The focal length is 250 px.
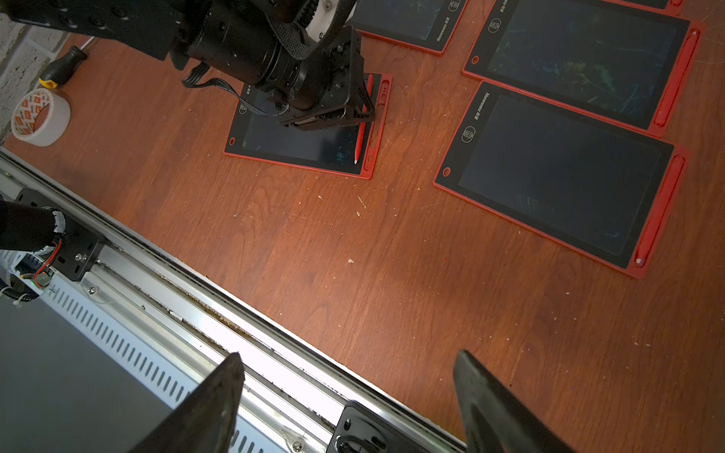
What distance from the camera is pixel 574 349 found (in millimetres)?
256

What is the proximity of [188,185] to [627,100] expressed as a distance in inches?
21.89

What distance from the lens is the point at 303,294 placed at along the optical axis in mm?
309

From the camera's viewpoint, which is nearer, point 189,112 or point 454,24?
point 454,24

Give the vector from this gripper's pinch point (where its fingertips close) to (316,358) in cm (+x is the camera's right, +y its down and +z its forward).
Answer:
(-4.4, 9.6, 20.0)

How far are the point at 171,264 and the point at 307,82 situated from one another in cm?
29.5

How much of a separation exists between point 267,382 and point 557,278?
33.9cm

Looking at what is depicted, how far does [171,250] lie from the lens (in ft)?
1.146

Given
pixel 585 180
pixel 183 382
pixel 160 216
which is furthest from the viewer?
pixel 160 216

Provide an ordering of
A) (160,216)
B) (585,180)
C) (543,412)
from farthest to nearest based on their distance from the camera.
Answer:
(160,216) > (585,180) > (543,412)

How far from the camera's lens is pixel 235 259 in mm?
331

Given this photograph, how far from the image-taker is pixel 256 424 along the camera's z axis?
0.286m

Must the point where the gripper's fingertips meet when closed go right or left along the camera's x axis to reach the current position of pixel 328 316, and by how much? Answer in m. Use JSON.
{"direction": "left", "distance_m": 0.030}

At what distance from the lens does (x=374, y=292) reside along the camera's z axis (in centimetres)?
29.6

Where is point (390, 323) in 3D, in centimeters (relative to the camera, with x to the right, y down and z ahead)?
(4.1, 10.5, 28.7)

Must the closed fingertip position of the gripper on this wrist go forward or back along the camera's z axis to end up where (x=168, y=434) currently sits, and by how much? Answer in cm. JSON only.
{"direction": "back", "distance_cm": 3.6}

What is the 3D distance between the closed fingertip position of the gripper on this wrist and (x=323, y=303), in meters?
0.215

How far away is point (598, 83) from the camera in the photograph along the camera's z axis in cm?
29.5

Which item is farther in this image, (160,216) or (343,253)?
(160,216)

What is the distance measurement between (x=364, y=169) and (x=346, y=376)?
8.98 inches

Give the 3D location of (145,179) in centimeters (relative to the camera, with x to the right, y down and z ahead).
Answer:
(-30.8, -6.1, 37.5)

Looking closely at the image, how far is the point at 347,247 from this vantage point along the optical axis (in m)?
0.309

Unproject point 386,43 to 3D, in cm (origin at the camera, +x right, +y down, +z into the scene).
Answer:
(4.5, -23.1, 34.8)

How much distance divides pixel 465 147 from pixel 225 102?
1.117ft

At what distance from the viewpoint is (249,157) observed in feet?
1.151

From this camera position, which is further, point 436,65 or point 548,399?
point 436,65

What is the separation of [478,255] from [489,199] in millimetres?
61
